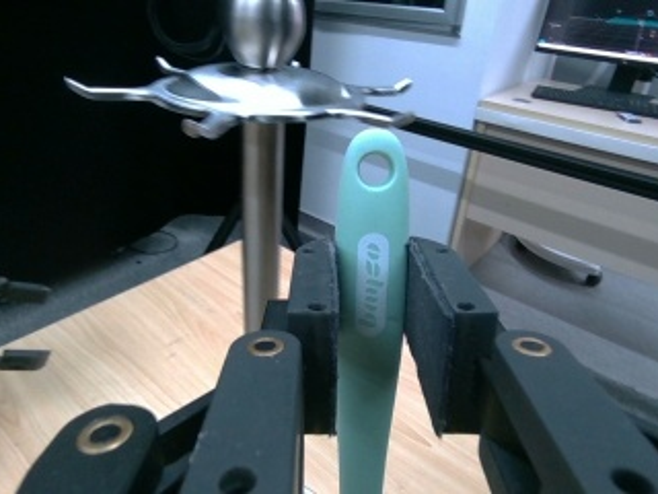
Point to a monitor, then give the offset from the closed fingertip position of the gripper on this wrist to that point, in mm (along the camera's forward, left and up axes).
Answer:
[656, 25], offset (1225, -984, 678)

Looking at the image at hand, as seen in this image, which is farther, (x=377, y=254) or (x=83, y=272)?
(x=83, y=272)

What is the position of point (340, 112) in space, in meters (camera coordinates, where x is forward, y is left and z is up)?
(0.159, -0.004, 0.048)

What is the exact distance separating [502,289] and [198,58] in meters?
1.41

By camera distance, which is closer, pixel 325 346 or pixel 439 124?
pixel 325 346

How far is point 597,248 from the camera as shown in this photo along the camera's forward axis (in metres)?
1.35

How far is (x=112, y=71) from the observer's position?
55.95 inches

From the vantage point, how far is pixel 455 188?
5.109 ft

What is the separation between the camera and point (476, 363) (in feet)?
0.25

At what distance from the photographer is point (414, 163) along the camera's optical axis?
63.63 inches

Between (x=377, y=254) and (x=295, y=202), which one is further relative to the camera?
(x=295, y=202)

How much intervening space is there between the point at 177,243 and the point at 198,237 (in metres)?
0.09

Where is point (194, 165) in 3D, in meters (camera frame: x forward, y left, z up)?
(1.848, 0.557, 0.336)

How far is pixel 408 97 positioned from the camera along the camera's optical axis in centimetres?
148.8

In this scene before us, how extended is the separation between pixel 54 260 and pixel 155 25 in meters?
0.84

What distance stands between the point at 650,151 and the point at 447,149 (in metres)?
0.58

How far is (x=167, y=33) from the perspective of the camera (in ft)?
4.67

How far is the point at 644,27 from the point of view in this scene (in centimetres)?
135.6
